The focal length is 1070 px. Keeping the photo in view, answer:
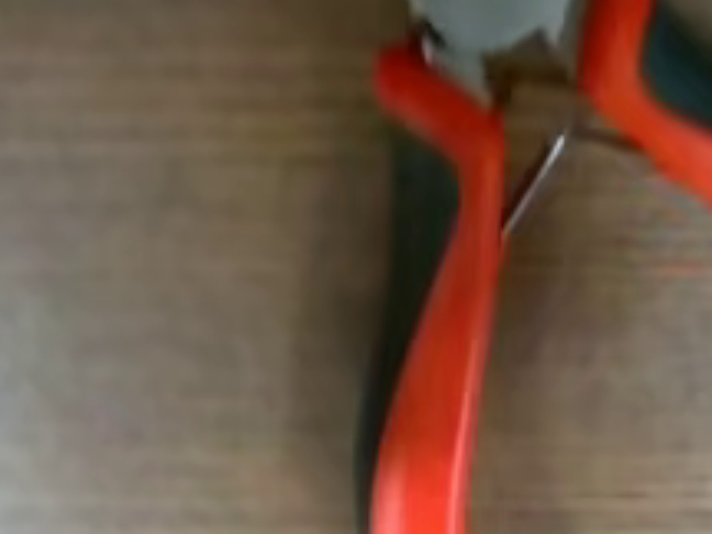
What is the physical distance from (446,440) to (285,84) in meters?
0.036

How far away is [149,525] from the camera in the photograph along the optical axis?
12.6 cm

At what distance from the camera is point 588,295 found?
0.108 m

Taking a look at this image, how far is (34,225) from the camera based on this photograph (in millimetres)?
110

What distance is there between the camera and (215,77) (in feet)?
0.334

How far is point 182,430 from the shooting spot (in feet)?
0.393

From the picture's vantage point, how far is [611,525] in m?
0.121

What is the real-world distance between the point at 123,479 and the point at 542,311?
0.167 feet

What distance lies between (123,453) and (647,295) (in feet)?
0.196

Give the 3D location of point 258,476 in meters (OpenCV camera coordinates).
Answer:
(-0.011, 0.024, 0.122)

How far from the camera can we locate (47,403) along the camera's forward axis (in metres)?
0.119

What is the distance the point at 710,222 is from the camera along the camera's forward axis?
104 mm

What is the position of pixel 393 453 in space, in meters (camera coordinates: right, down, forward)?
(0.004, 0.018, 0.105)

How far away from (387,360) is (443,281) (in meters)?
0.017

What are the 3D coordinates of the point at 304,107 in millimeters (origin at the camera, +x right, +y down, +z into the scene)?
(-4, -15, 102)

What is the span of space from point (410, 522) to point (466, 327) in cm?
2.3

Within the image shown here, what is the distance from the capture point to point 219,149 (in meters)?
0.105

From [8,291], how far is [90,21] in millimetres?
30
